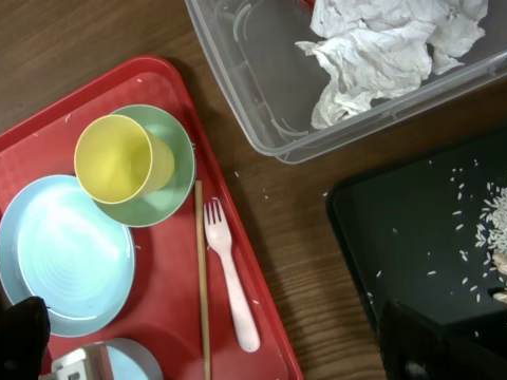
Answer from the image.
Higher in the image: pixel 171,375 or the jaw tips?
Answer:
The jaw tips
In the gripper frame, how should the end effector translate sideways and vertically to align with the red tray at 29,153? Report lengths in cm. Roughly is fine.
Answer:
23 cm left, 6 cm down
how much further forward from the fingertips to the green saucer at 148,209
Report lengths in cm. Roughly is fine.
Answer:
~23 cm
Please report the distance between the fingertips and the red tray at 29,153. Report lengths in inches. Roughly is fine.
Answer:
~16 in
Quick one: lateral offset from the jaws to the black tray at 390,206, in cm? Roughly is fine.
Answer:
17 cm right
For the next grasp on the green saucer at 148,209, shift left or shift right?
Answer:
Left
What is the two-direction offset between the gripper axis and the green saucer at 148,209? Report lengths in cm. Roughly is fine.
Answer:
6 cm left, 9 cm down
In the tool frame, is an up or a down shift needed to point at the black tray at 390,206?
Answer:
Down
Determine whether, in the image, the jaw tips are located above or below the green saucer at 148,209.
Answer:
Below
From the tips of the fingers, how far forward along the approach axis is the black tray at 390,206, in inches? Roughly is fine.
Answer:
~8 in
